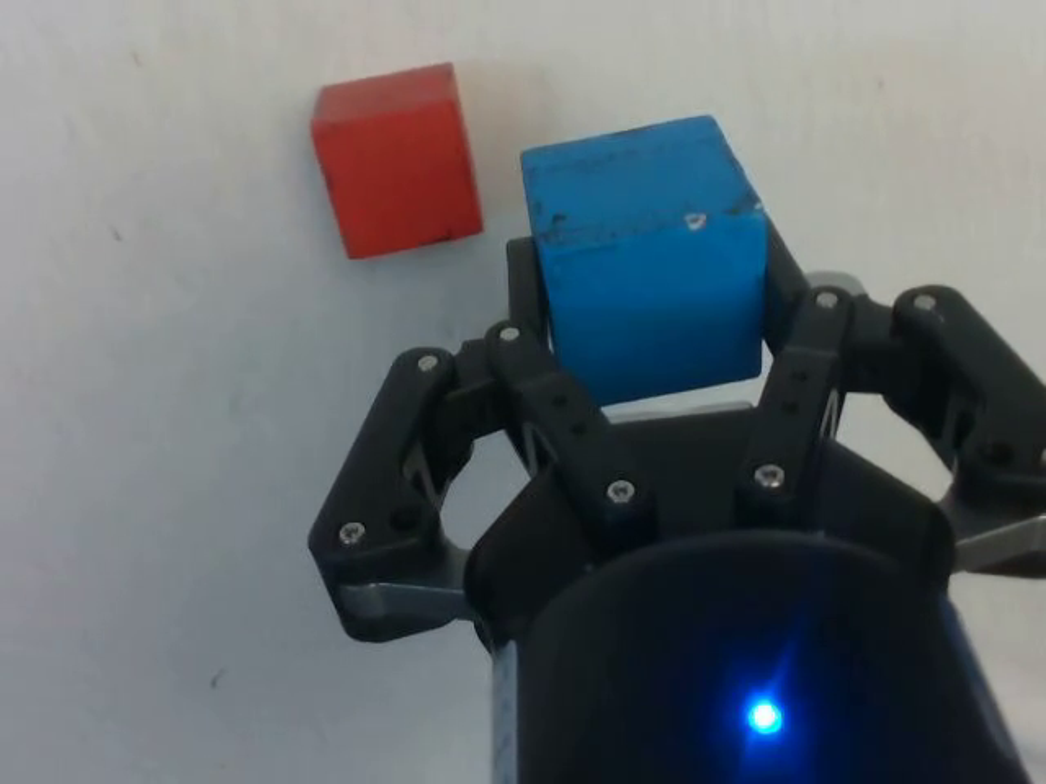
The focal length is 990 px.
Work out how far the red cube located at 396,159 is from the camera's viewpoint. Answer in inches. 13.0 in
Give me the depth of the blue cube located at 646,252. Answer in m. 0.200 m
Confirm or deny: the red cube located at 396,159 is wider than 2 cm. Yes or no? Yes
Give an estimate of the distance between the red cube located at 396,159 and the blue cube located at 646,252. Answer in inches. 6.1 in
